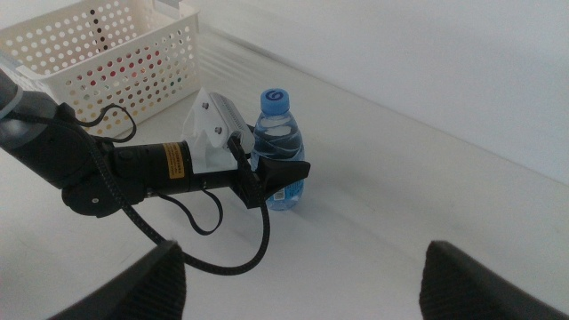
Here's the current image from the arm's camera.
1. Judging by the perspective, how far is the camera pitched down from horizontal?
45 deg.
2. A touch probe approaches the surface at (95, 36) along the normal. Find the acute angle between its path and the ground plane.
3 deg.
